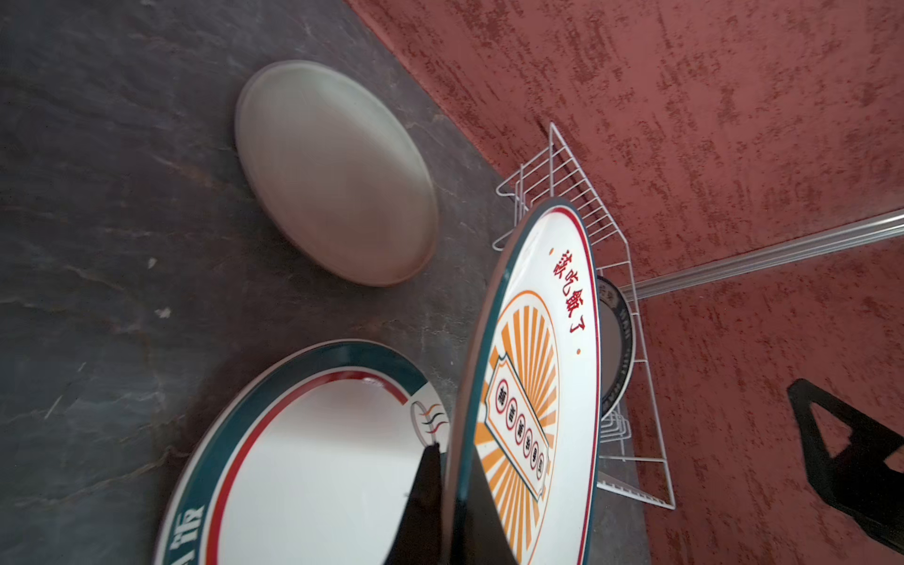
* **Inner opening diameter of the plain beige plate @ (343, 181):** 7.5 inches
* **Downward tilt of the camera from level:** 38 deg
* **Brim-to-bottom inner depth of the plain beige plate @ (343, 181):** 0.6 inches
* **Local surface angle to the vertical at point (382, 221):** 88 deg
